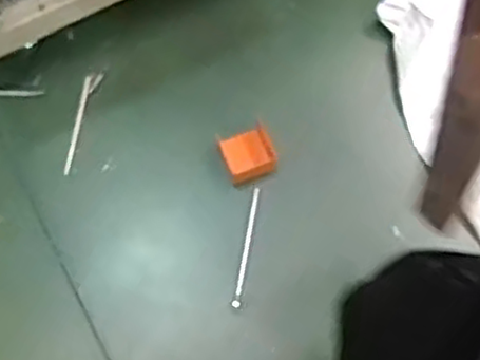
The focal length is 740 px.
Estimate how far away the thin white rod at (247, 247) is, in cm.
150.0
